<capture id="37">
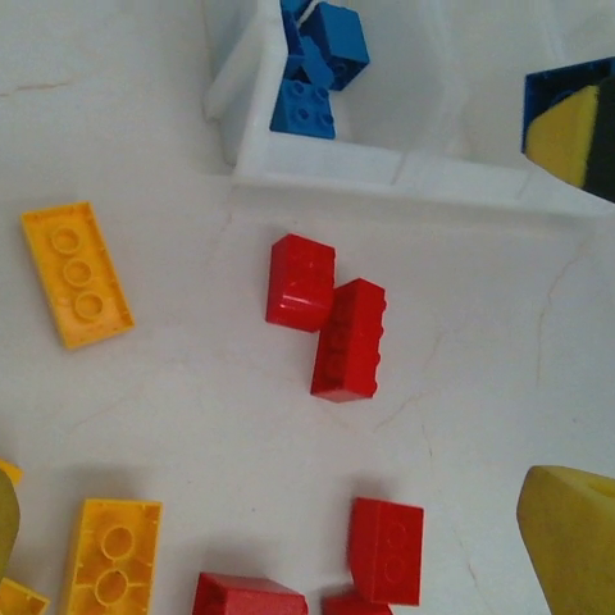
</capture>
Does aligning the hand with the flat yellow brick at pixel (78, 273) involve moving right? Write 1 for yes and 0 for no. 0
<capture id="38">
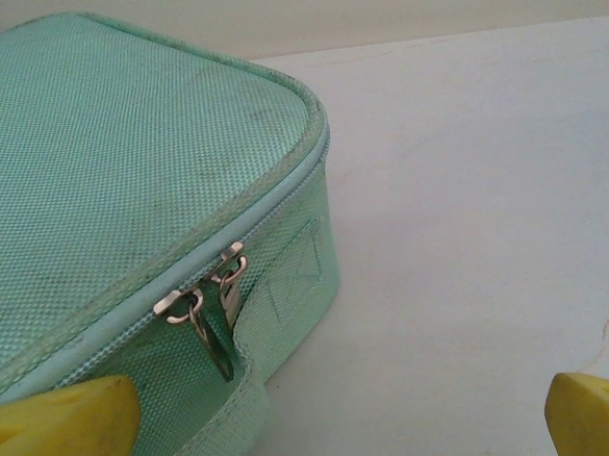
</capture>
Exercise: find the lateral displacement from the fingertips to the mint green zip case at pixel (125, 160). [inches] left 2.6 in
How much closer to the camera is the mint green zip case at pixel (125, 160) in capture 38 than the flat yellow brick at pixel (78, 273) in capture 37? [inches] 4.1 in
